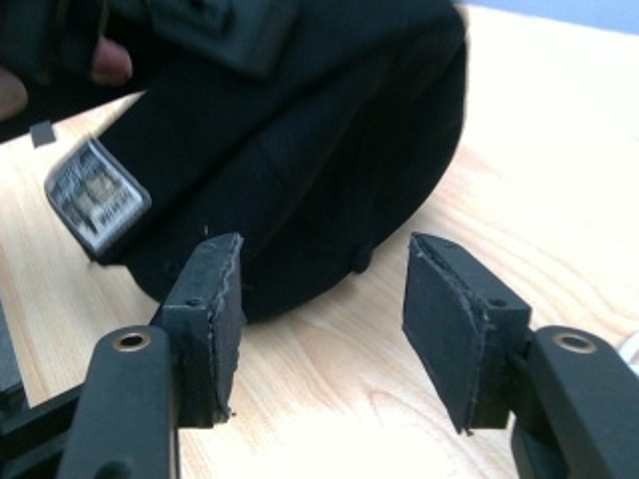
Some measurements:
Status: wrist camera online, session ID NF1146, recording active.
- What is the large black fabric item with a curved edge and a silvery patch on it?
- A black cap
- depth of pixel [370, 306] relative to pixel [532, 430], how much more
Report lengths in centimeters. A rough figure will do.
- 16 centimetres
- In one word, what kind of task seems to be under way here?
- Handling
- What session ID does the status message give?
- The session ID is NF1146.
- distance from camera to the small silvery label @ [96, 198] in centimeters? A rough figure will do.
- 16 centimetres
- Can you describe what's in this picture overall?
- A black cap with a silvery label is above a light wood-patterned surface. Two dark gripper jaws stand open in the foreground, and fingertips and more dark equipment show at the upper left. A bit of something white is just visible at the right edge.
